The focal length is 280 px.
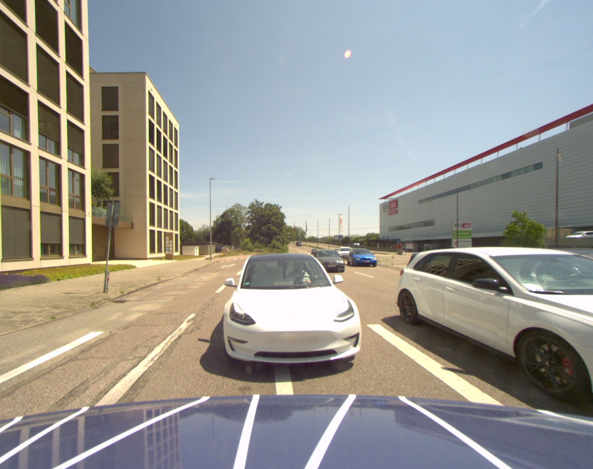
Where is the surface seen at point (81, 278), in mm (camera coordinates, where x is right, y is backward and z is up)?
(-11863, -13902, -2398)

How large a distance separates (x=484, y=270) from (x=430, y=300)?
3.22ft

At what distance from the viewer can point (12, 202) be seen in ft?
45.9

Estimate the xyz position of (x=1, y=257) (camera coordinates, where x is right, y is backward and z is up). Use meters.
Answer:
(-15.85, -13.03, -1.19)

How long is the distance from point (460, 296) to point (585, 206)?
8597 centimetres

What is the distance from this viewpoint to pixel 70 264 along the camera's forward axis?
18.5m

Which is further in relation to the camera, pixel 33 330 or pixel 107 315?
pixel 107 315

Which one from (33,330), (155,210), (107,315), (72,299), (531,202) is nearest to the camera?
(33,330)

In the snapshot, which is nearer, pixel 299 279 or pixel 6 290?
pixel 299 279

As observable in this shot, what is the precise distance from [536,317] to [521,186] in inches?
3875

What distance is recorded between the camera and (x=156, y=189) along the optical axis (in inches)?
1417

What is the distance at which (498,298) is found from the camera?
379 cm

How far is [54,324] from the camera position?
6.24 m

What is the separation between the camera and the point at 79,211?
20.0 meters

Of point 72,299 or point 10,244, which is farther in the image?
point 10,244

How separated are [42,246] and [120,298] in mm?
12727

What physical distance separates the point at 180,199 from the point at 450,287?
159ft

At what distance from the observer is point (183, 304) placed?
334 inches

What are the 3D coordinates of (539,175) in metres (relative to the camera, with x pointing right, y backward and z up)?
(57.43, -79.53, 13.87)

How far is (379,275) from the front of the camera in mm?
16953

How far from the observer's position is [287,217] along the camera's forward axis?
7776 centimetres

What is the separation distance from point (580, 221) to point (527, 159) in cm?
2095

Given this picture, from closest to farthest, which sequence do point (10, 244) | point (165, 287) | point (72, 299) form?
point (72, 299), point (165, 287), point (10, 244)
